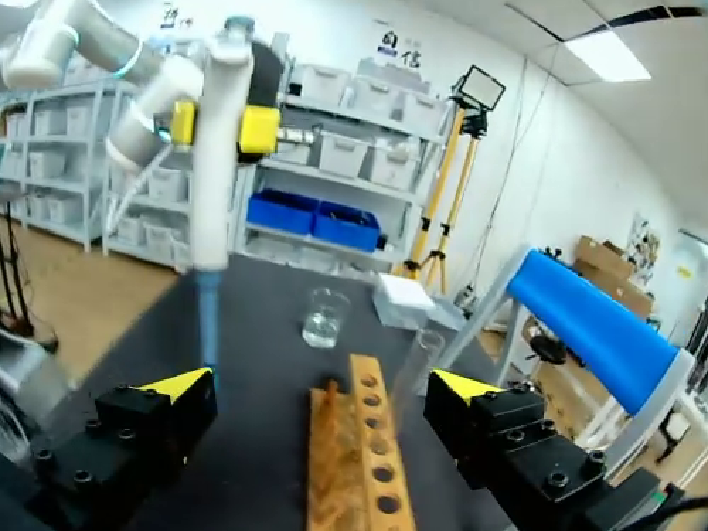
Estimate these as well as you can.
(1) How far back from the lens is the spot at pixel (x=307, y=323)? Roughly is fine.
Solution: about 0.49 m
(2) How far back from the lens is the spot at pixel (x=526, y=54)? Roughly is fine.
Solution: about 1.93 m
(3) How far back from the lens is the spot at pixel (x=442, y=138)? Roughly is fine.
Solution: about 1.69 m
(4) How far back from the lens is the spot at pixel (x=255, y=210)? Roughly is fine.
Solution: about 1.74 m
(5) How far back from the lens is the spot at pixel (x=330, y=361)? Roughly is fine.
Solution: about 0.46 m
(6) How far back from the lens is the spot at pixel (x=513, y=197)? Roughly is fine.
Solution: about 2.46 m
